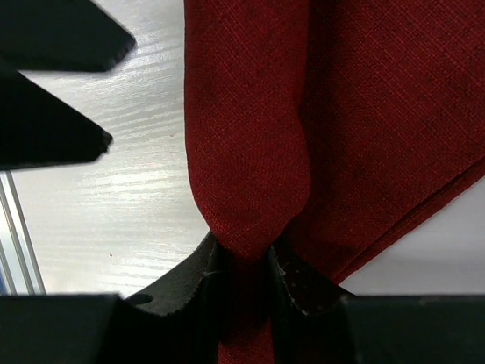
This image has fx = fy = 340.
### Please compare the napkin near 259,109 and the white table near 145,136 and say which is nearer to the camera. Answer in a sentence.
Of the napkin near 259,109 and the white table near 145,136, nearest the camera position is the napkin.

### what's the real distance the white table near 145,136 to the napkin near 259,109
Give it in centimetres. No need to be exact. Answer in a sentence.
The straight-line distance between the white table near 145,136 and the napkin near 259,109 is 8 centimetres.

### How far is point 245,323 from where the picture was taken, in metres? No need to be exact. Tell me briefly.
The range from the camera to point 245,323 is 0.13 metres.

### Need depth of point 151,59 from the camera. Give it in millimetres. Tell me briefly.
Along the camera's viewing axis, point 151,59 is 164 millimetres out.

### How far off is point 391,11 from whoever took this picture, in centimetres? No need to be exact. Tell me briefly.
In camera coordinates, point 391,11 has a depth of 11 centimetres.

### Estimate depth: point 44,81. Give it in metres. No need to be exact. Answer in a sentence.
In this image, the depth of point 44,81 is roughly 0.21 metres.

